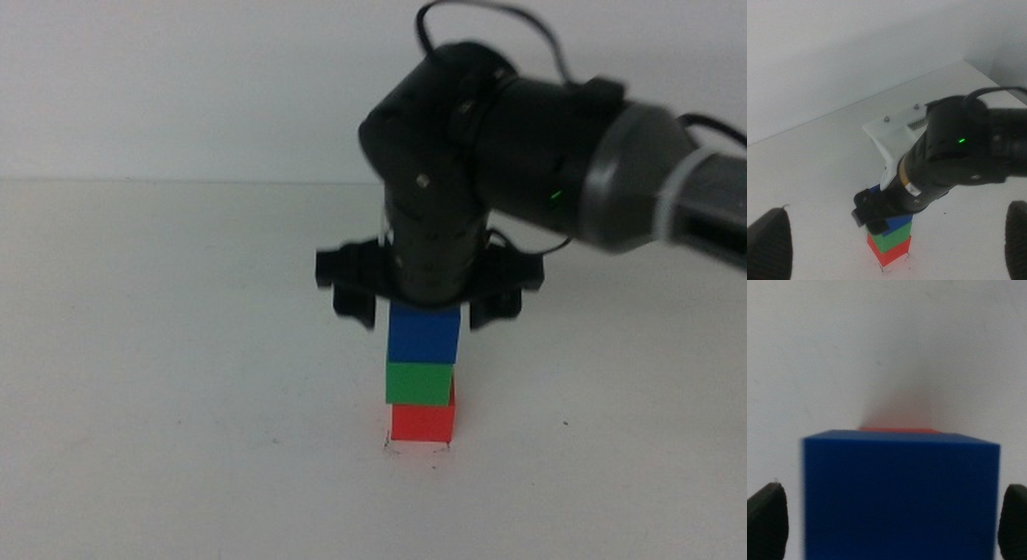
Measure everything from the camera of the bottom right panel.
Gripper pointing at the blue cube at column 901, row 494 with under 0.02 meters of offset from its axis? yep
